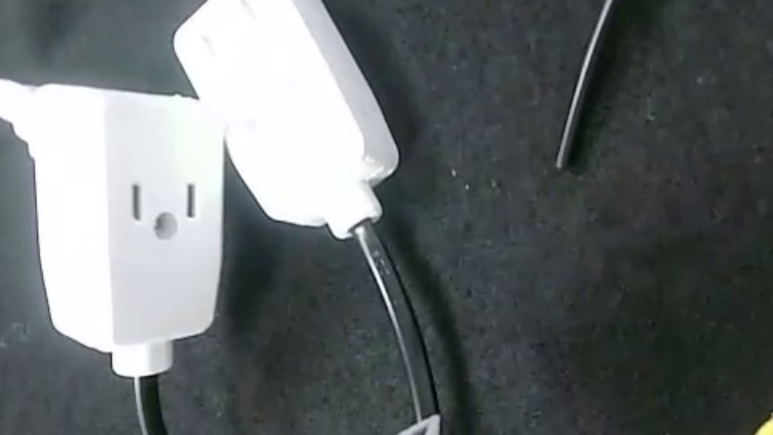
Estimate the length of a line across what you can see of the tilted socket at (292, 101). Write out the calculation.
Physical size ≈ 3.1 cm
Edge pixels: (228, 137), (356, 66)
Size in the image = √((356 − 228)² + (137 − 66)²) = 146 px
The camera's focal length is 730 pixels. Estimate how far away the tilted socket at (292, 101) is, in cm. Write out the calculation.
Depth = focal length × physical size ÷ size in the image = 730 × 3.1 ÷ 146 = 15.5 cm
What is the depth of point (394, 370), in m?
0.158
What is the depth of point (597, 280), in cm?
14.4
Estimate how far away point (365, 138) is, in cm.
14.5
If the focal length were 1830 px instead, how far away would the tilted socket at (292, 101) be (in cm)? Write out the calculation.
Depth = focal length × physical size ÷ size in the image = 1830 × 3.1 ÷ 146 = 38.9 cm
